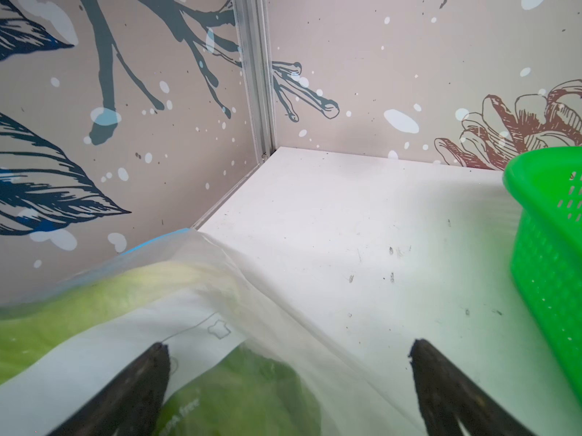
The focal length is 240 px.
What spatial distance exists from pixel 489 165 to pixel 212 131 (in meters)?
0.475

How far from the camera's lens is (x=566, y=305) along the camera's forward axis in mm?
159

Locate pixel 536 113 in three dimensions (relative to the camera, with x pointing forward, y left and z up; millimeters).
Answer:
(371, -368, 148)

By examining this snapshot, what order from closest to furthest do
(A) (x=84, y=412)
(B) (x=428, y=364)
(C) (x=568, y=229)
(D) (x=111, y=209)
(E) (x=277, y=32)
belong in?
(A) (x=84, y=412)
(B) (x=428, y=364)
(C) (x=568, y=229)
(D) (x=111, y=209)
(E) (x=277, y=32)

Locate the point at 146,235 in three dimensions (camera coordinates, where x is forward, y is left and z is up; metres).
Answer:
(0.331, 0.197, -0.022)

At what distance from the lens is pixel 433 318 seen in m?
0.211

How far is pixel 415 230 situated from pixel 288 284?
0.540 feet

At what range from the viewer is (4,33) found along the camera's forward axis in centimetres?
18.3

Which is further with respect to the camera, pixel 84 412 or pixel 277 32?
pixel 277 32

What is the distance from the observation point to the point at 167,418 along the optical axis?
9.1cm

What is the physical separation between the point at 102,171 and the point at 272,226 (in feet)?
0.657

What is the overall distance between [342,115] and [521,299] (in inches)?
14.80

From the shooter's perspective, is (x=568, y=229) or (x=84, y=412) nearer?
(x=84, y=412)

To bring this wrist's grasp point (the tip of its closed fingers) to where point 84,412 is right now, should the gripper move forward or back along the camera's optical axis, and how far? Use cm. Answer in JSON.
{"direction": "back", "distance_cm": 3.3}

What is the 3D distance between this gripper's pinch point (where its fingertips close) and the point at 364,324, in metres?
0.137

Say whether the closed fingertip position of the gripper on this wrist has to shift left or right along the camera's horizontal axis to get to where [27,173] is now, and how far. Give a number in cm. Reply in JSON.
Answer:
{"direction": "left", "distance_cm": 23.1}

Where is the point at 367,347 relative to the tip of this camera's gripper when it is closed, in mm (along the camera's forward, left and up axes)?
(102, -62, -48)

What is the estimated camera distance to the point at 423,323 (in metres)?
0.209

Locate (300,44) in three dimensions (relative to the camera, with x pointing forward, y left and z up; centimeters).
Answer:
(43.8, -1.6, 29.4)

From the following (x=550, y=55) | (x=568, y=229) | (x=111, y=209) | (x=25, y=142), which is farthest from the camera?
(x=550, y=55)

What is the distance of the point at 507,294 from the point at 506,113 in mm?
307

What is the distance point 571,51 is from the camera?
1.077ft

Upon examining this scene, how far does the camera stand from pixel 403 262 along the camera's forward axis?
26.0 cm

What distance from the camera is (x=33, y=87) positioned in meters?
0.203

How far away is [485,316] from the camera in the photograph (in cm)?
20.9

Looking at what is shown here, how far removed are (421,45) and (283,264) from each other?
1.254ft

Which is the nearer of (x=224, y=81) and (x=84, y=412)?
(x=84, y=412)
